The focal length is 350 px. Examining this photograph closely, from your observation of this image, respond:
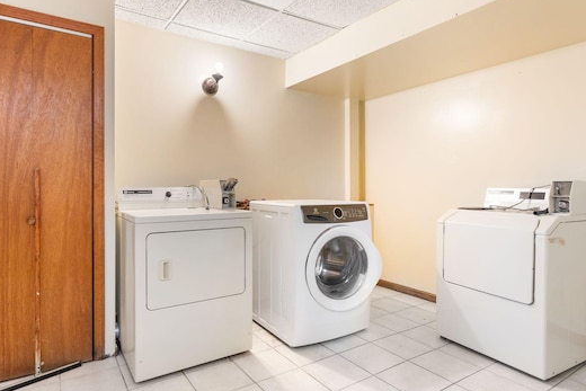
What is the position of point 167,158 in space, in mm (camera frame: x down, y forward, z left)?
(-319, 2918, 1070)

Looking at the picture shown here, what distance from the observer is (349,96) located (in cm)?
400

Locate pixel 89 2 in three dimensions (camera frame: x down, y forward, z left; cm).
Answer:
(-123, 213, 130)

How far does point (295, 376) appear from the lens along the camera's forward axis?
6.95ft

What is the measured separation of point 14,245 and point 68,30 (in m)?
1.32

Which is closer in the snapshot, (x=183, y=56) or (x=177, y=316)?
(x=177, y=316)

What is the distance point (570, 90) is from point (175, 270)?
2986mm

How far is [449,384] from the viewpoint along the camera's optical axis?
2.07m

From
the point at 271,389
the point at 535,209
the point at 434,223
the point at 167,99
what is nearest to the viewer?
the point at 271,389

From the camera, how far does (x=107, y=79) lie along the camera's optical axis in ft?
7.25

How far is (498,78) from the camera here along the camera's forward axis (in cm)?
296

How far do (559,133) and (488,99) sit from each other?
0.61 m

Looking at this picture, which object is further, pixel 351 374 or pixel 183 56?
pixel 183 56

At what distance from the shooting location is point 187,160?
303cm

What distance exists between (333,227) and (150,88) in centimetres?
186

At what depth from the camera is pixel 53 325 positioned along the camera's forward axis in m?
2.09

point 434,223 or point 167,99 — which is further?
point 434,223

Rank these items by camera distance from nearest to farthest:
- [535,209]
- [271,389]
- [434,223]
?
1. [271,389]
2. [535,209]
3. [434,223]

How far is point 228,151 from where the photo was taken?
3.27 metres

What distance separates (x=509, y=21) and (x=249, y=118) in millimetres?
2182

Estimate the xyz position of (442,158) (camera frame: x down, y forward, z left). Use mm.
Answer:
(-365, 3421, -1435)

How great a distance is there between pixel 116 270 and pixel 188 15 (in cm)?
198

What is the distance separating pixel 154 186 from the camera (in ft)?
9.32
